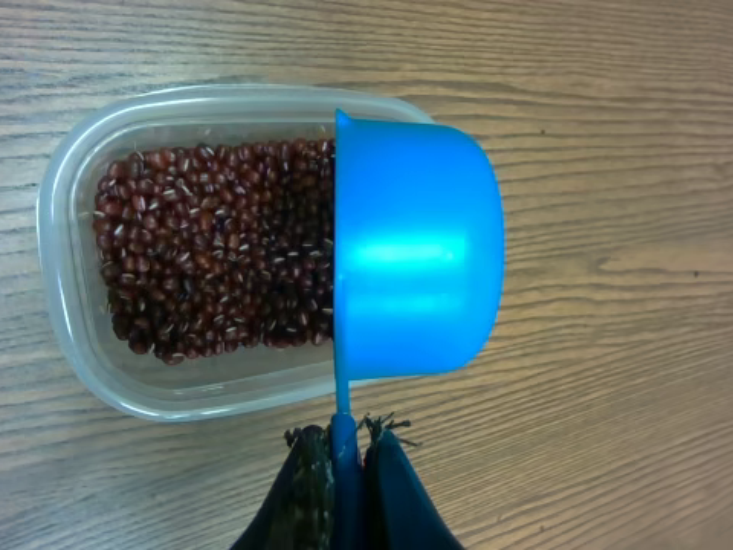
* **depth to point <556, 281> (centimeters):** 34.3
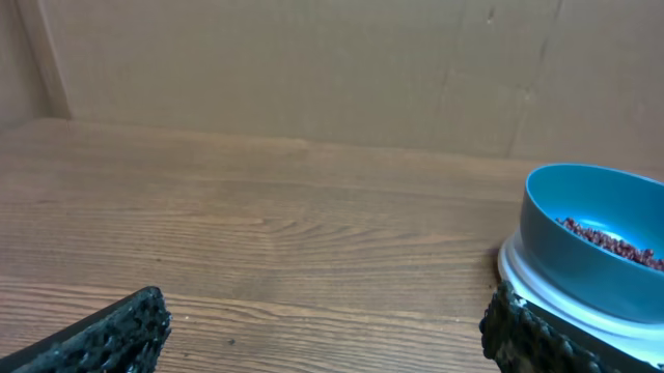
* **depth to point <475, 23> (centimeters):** 51.9
